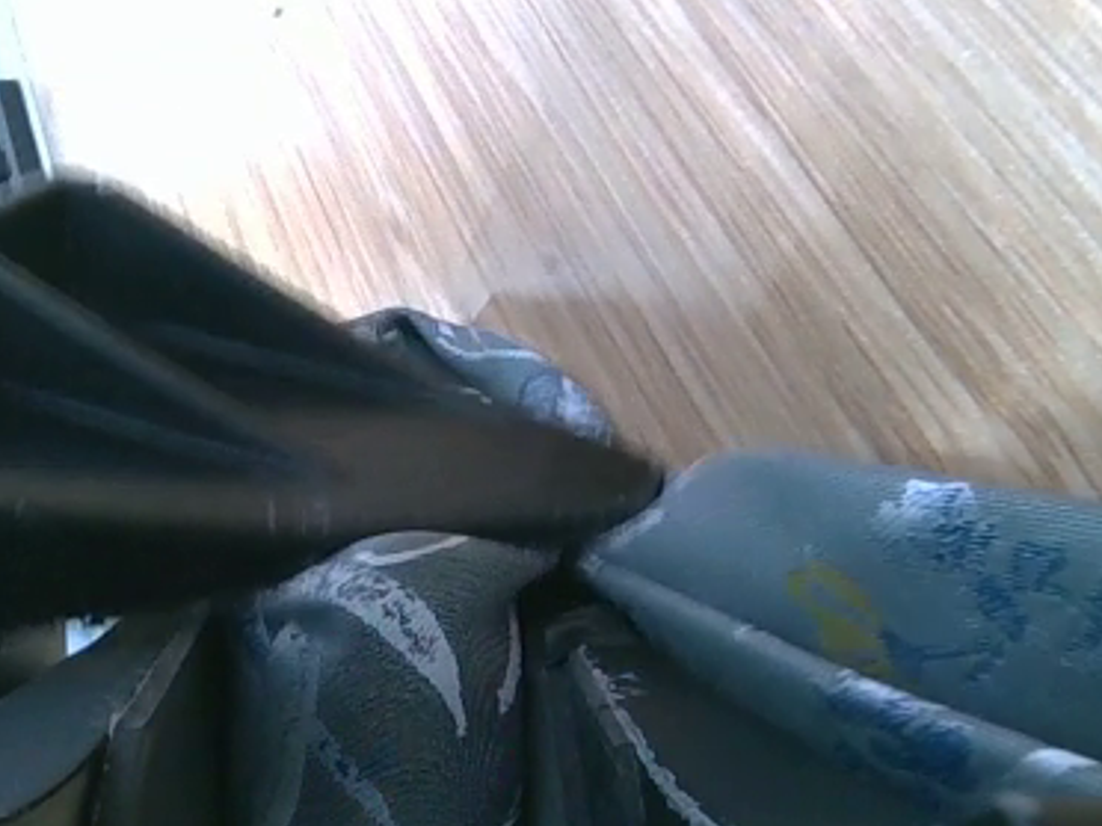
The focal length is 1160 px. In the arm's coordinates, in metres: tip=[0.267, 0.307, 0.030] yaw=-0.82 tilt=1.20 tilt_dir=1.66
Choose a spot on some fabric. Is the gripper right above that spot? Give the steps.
Fabric: pixel (842, 655)
Spot straight below the gripper: (379, 580)
Gap right in the image ≈ 0.065 m
Gap up in the image ≈ 0.015 m (measured parallel to the ground, though from here the point appears below the landing spot)
Image right, in the arm's axes = (cos(yaw), sin(yaw)) = (cos(-0.82), sin(-0.82)) = (0.682, -0.731)
Image up, in the arm's axes = (-sin(yaw), cos(yaw)) = (0.731, 0.682)
Move = gap right × image right + gap up × image up = 0.065 × (0.682, -0.731) + 0.015 × (0.731, 0.682) = (0.055, -0.037) m
New position = tip + move = (0.267, 0.307) + (0.055, -0.037) = (0.322, 0.270) m
Distance to move = √(0.055² + (-0.037)²) = 0.066 m
Lined up (within 0.02 m)? 0.066 ≥ 0.02, so no
